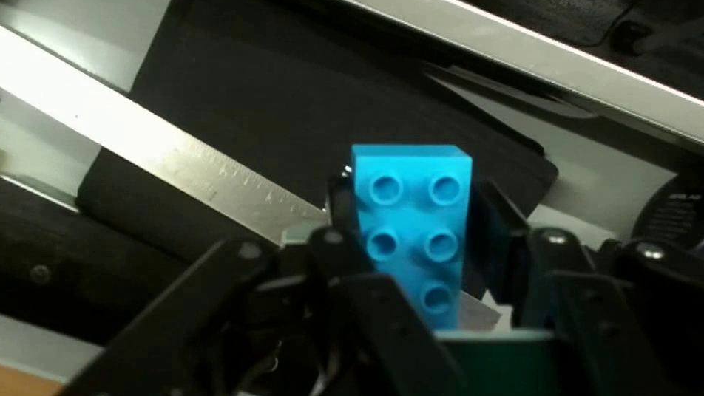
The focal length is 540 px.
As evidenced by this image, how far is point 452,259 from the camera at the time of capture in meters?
0.160

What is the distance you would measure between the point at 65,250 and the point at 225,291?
0.209 metres

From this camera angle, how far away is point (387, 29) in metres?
0.270

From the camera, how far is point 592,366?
82 mm

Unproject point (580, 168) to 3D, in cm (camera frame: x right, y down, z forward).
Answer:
(13.4, -1.8, 32.8)

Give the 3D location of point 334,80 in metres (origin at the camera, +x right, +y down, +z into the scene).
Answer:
(-0.009, -0.063, 0.288)

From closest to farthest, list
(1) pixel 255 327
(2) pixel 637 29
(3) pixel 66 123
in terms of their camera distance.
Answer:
(1) pixel 255 327, (3) pixel 66 123, (2) pixel 637 29

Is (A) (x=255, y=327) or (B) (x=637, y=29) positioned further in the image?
(B) (x=637, y=29)

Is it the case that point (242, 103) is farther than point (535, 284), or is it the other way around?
point (242, 103)

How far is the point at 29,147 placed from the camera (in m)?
0.281

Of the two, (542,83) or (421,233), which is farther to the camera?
(542,83)

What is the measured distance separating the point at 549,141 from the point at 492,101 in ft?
0.137

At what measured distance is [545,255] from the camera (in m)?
0.124

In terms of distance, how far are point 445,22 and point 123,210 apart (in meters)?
0.188

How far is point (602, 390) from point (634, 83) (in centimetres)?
22.8

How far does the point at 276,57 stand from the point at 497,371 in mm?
228

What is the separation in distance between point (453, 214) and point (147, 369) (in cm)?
9.9

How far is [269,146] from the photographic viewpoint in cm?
28.8

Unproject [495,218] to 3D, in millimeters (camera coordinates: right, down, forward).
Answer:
(38, 5, 147)

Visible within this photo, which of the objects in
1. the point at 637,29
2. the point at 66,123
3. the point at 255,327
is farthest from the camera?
the point at 637,29

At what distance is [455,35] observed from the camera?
254mm

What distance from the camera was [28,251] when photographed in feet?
0.881

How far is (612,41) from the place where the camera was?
1236mm
